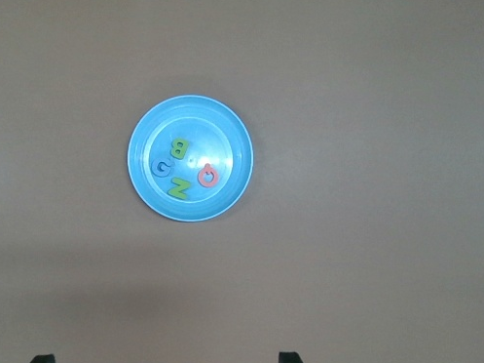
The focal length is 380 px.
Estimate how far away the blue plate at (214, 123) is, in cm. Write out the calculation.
Actual size: about 20.0 cm
Edges: (145, 203), (235, 113)
Size in the image = sqrt((235 - 145)^2 + (203 - 113)^2) = 127 px
Distance = focal length * actual size / size in the image = 380 * 20.0 / 127 = 59.8 cm
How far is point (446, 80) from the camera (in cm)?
60.0
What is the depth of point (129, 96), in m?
0.61
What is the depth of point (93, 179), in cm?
62.2
